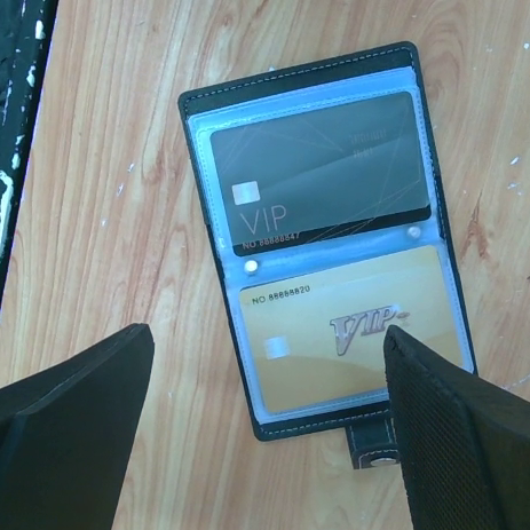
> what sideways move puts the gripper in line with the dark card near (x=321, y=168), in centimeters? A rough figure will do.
About 2 centimetres right.
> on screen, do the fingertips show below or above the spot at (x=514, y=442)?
In the image, the fingertips are above the spot at (x=514, y=442).
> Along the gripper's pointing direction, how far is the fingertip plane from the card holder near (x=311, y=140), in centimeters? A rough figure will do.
It's 9 centimetres.
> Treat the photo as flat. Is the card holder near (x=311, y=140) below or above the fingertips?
The card holder near (x=311, y=140) appears above the fingertips in the photo.
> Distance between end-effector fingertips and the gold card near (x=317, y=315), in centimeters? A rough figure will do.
The gap is 6 centimetres.
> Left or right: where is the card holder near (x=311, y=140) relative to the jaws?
It's right for the card holder near (x=311, y=140).
